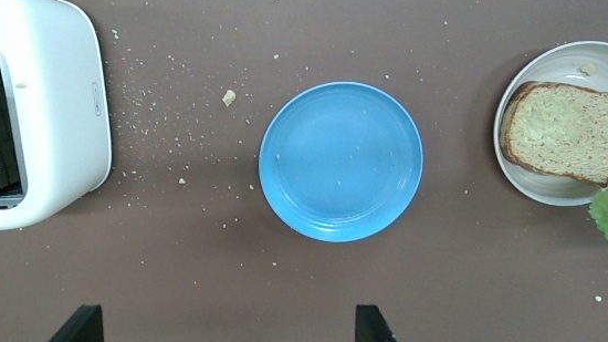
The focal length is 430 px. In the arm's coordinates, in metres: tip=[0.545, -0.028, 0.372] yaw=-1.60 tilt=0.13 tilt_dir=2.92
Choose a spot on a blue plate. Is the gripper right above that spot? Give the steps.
Blue plate: at (341, 153)
Going straight down, the gripper lands at: (257, 135)
Offset right in the image ≈ 0.103 m
Offset up in the image ≈ -0.023 m
Image right, in the arm's axes = (cos(yaw), sin(yaw)) = (cos(-1.60), sin(-1.60)) = (-0.029, -1.000)
Image up, in the arm's axes = (-sin(yaw), cos(yaw)) = (1.000, -0.029)
Move = offset right × image right + offset up × image up = 0.103 × (-0.029, -1.000) + (-0.023) × (1.000, -0.029) = (-0.026, -0.102) m
Target = tip + move = (0.545, -0.028) + (-0.026, -0.102) = (0.519, -0.130) m
Length of the move = √((-0.026)² + (-0.102)²) = 0.105 m
Lined up (within 0.02 m)? 0.105 ≥ 0.02, so no
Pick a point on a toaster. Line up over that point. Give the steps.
Toaster: at (19, 50)
Going straight down, the gripper lands at: (257, 135)
Offset right in the image ≈ -0.194 m
Offset up in the image ≈ 0.106 m
Image right, in the arm's axes = (cos(yaw), sin(yaw)) = (cos(-1.60), sin(-1.60)) = (-0.029, -1.000)
Image up, in the arm's axes = (-sin(yaw), cos(yaw)) = (1.000, -0.029)
Move = offset right × image right + offset up × image up = -0.194 × (-0.029, -1.000) + 0.106 × (1.000, -0.029) = (0.112, 0.191) m
Target = tip + move = (0.545, -0.028) + (0.112, 0.191) = (0.657, 0.163) m
Length of the move = √(0.112² + 0.191²) = 0.221 m
Lined up to begin with (within 0.02 m)? 0.221 ≥ 0.02, so no
